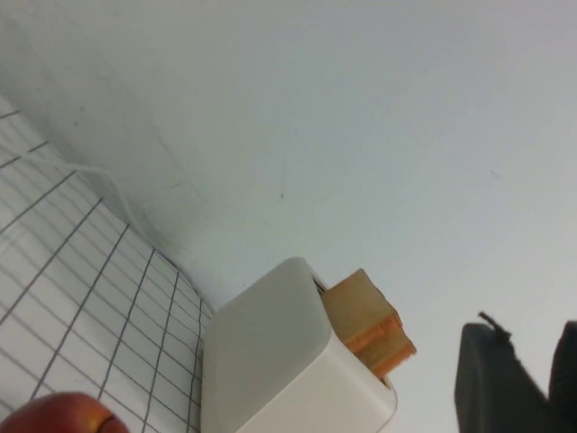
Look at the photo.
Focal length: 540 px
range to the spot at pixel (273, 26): 73.3 cm.
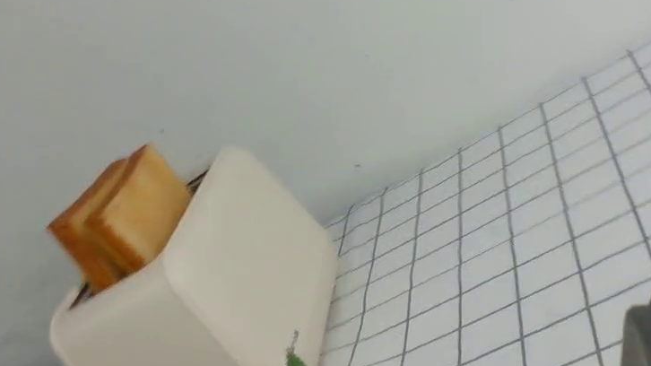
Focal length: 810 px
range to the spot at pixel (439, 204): 75.8 cm.
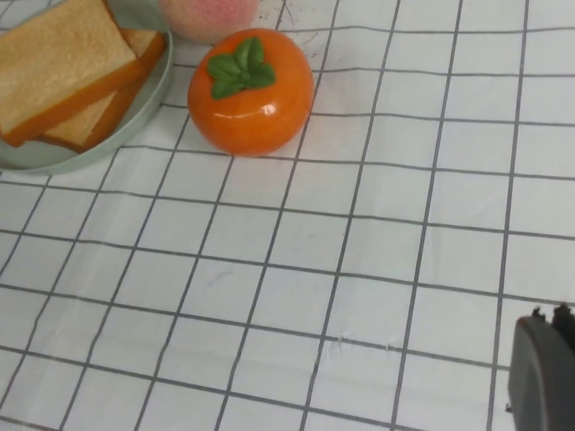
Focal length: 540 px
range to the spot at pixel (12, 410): 34.8 cm.
